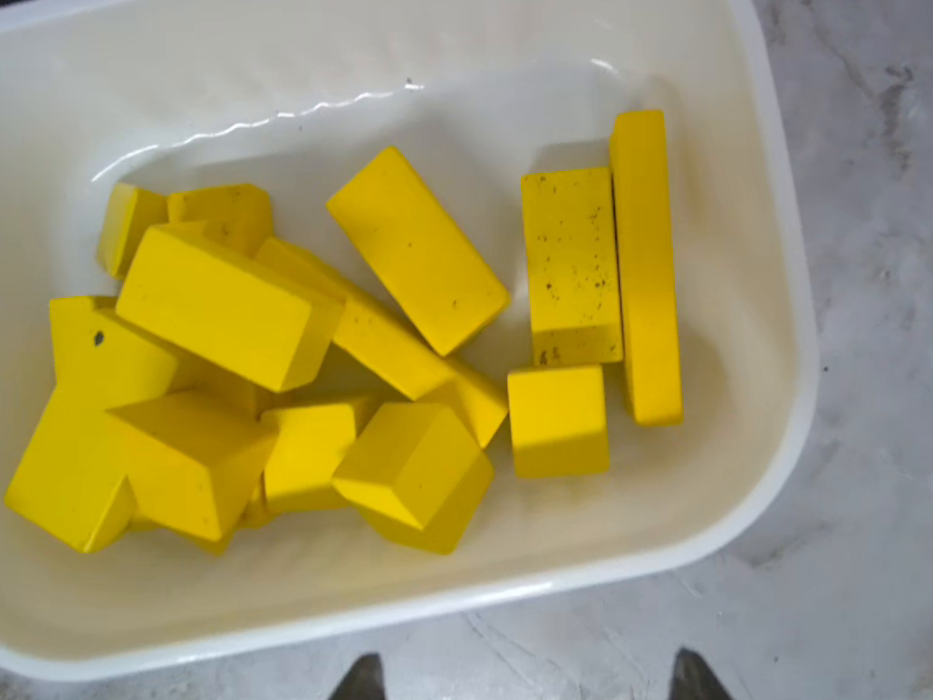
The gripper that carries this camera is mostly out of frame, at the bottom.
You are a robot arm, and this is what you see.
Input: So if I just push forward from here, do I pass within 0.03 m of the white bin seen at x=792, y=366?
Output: No.
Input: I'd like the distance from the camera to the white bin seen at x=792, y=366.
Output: 0.153 m.
